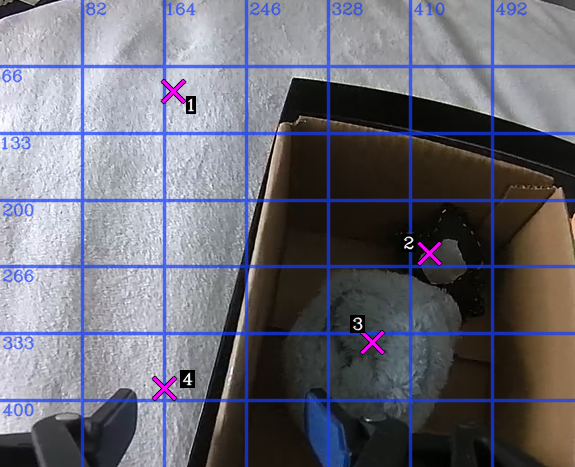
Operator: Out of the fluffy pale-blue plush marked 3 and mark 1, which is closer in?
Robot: the fluffy pale-blue plush marked 3
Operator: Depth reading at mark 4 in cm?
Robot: 23.2 cm
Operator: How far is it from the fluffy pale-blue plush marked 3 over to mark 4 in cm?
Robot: 12.8 cm
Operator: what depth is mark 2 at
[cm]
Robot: 23.5 cm
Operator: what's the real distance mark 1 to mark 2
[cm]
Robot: 26.1 cm
